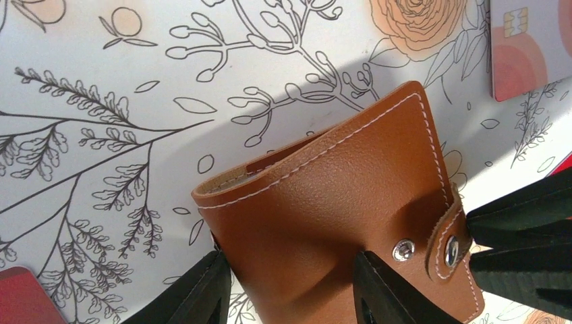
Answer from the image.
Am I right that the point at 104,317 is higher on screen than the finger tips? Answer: No.
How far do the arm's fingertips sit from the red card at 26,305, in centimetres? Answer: Approx. 7.7 centimeters.
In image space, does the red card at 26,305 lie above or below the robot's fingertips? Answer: Below.
